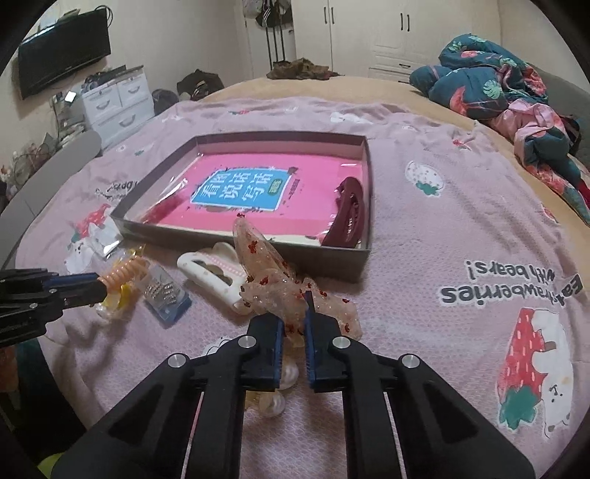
1. how far away is the surface at (x=144, y=190) from the surface at (x=105, y=230)
Use a full sentence.
From the surface at (x=105, y=230) to the surface at (x=144, y=190) it is 85 millimeters.
2. I'd like the distance from the camera to the surface at (x=144, y=190). Use a full sentence.
The surface at (x=144, y=190) is at a depth of 274 millimeters.
3. What's the camera depth reading for the surface at (x=325, y=197)? Use a full sentence.
In camera coordinates, the surface at (x=325, y=197) has a depth of 258 millimeters.
